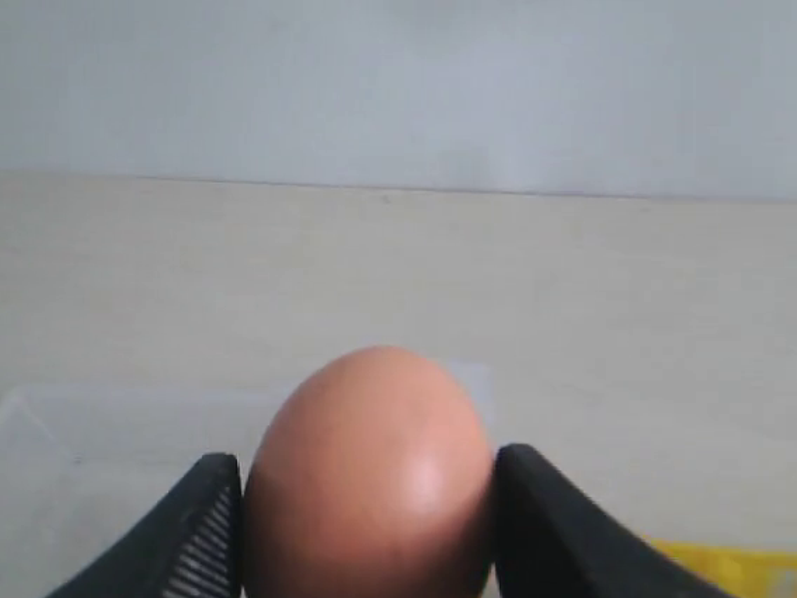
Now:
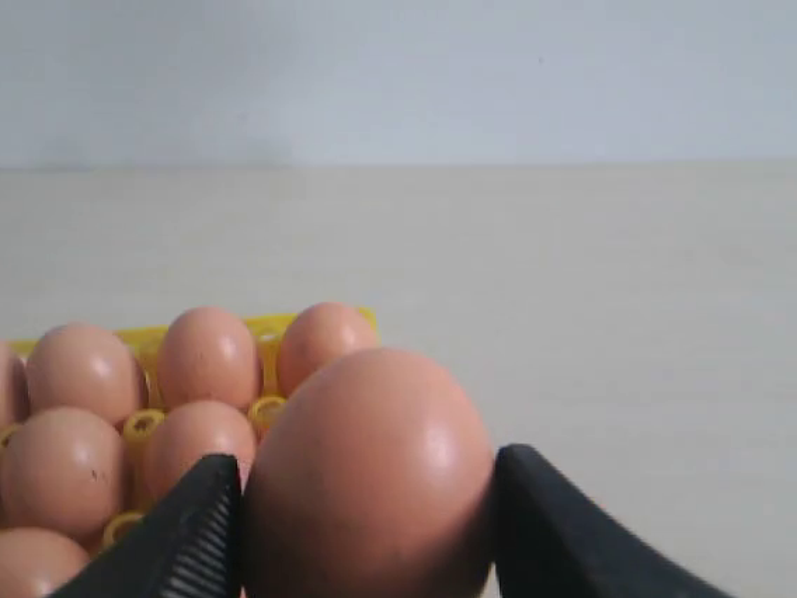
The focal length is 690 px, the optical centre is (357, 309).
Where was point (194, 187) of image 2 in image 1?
[765, 248]
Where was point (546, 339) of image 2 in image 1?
out of view
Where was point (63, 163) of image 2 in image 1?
[571, 197]
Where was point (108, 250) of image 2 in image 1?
[676, 351]
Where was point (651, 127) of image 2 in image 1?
out of view
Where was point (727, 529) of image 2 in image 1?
out of view
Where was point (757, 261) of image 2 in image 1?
out of view
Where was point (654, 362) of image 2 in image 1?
out of view
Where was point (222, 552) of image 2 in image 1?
on the gripper
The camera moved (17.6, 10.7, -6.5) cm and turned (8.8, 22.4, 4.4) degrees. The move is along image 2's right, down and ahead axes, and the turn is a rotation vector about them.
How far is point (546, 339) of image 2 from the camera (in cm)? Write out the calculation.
Match in image 1: out of view, so can't triangulate
Depth by eye ≈ 36.7 cm
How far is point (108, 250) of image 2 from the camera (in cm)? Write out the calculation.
Match in image 1: (676, 351)
Lens distortion: small
Without the rotation = (676, 351) rotated by (-8.8, -22.4, -4.4) degrees = (395, 438)
Disparity in x = 395 - 108 = 287 px
Pixels from centre = 395 - 357 = 38 px
Depth = (focal length · move right - pixels from centre · move ahead) / disparity = (690 · 17.6 - 38 · (-6.5)) / 287 = (12144 - (-247)) / 287 = 12391 / 287 = 43.2 cm
